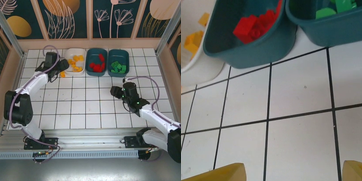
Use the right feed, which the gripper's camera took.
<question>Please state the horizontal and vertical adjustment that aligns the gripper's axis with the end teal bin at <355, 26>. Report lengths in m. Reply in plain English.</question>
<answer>You'd go 0.075 m right and 0.067 m up.</answer>
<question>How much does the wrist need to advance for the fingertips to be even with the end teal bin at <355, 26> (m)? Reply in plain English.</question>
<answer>The end teal bin at <355, 26> is 0.155 m ahead.</answer>
